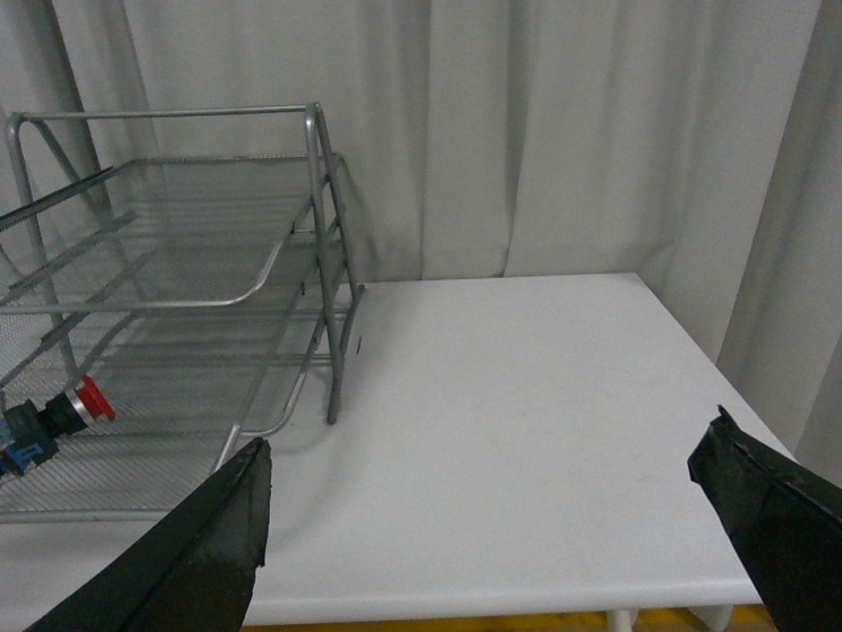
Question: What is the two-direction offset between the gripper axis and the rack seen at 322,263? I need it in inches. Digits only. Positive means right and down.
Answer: -4.1, 5.2

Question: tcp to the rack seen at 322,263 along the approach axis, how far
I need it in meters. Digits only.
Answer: 0.384

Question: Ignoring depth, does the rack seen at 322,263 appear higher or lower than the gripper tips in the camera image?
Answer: higher

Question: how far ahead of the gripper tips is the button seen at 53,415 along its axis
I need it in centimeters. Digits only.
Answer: 19.5

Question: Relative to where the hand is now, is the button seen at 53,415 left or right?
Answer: left

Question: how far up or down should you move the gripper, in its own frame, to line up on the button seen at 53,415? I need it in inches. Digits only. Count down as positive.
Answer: 6.3

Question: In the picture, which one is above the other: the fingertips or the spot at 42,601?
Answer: the fingertips

